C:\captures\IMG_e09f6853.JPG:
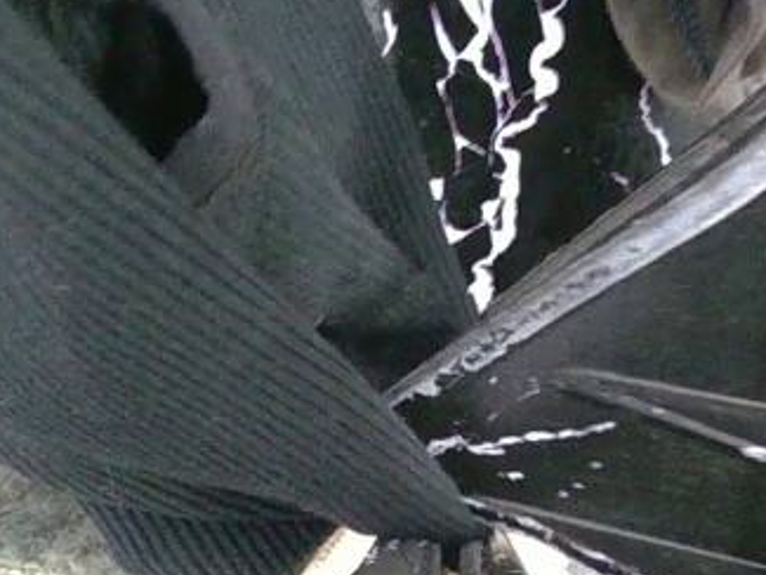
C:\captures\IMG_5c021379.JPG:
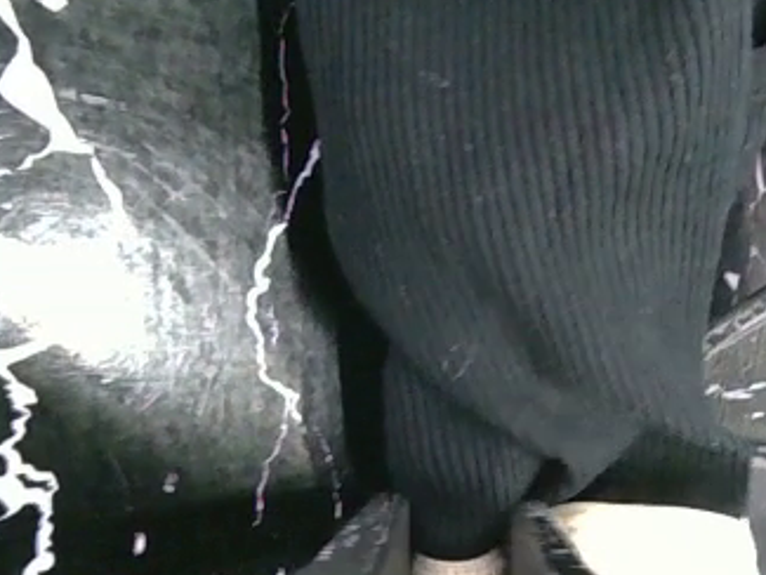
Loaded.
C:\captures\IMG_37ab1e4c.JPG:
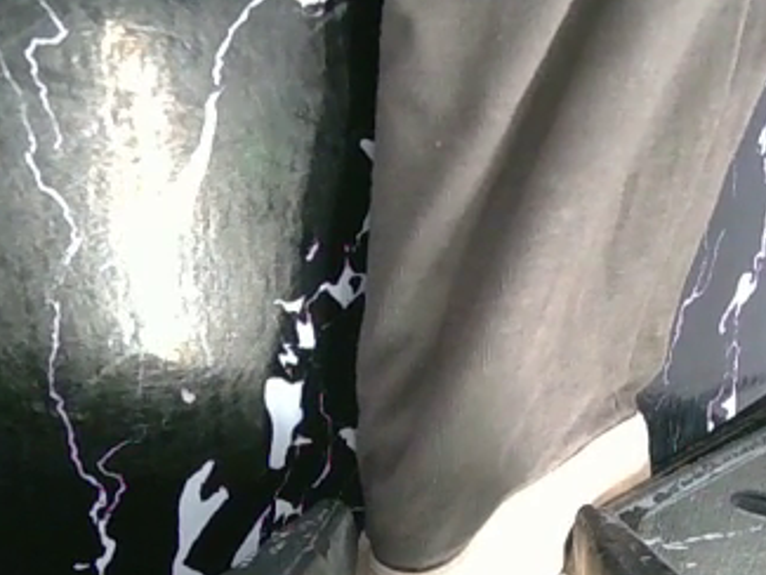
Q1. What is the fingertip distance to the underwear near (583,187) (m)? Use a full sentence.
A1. Measured at the fingertips, my distance to the underwear near (583,187) is 0.057 m.

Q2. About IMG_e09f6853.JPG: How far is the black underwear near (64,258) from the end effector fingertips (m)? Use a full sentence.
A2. The gap from the gripper tips to the black underwear near (64,258) is around 0.070 m.

